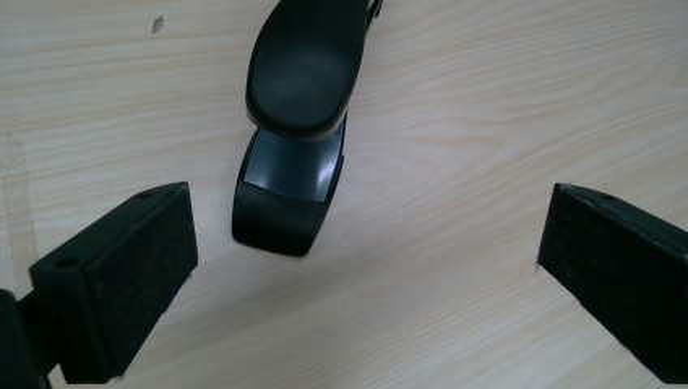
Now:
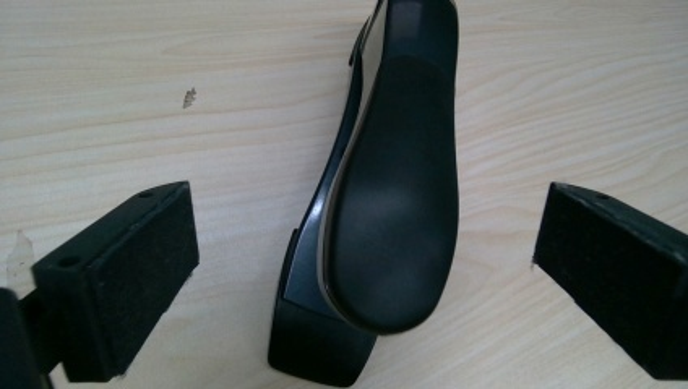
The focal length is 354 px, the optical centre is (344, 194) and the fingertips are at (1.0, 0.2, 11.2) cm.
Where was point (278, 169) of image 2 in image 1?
[239, 84]
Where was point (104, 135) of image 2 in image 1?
[79, 56]
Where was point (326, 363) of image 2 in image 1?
[281, 232]
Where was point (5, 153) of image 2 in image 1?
out of view
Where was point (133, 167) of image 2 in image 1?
[109, 83]
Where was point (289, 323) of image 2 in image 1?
[248, 201]
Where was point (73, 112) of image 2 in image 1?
[49, 36]
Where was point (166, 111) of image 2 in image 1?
[135, 36]
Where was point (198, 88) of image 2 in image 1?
[165, 16]
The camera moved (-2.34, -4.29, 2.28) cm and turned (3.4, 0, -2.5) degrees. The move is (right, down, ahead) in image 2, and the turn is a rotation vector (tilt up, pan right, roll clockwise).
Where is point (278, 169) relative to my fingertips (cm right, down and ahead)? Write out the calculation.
Same point in image 1: (239, 84)
Lens distortion: small
Without the rotation = (239, 84) rotated by (-3.4, 0, 2.5) degrees = (245, 102)
Shift in y = 102 - 169 = -67 px
Pixels from centre = 102 - 194 = -92 px
Depth = (focal length × move down - pixels from centre × move ahead) / shift = (354 × (-4.29) - (-92) × 2.28) / (-67) = (-1518.66 - (-209.76)) / (-67) = -1308.9 / (-67) = 19.5 cm
Right of the camera = (x - centre x) × depth / focal length = (278 - 344) × 19.5 / 354 = -3.6 cm
Down from the camera = (y - centre y) × depth / focal length = (169 - 194) × 19.5 / 354 = -1.4 cm
Offset = (right, down, depth) - fingertips = (-3.6, -1.4, 19.5) - (1.0, 0.2, 11.2) = (-4.6, -1.6, 8.3) cm
Between the fingers? no
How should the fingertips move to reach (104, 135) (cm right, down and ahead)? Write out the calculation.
Same point in image 1: (79, 56)
Lens distortion: small
Without the rotation = (79, 56) rotated by (-3.4, 0, 2.5) degrees = (90, 69)
Shift in y = 69 - 135 = -66 px
Pixels from centre = 69 - 194 = -125 px
Depth = (focal length × move down - pixels from centre × move ahead) / shift = (354 × (-4.29) - (-125) × 2.28) / (-66) = (-1518.66 - (-285)) / (-66) = -1233.66 / (-66) = 18.7 cm
Right of the camera ≈ -12.8 cm
Down from the camera ≈ -3.2 cm
Offset = (right, down, depth) - fingertips = (-12.8, -3.2, 18.7) - (1.0, 0.2, 11.2) = (-13.8, -3.4, 7.5) cm
Between the fingers? no
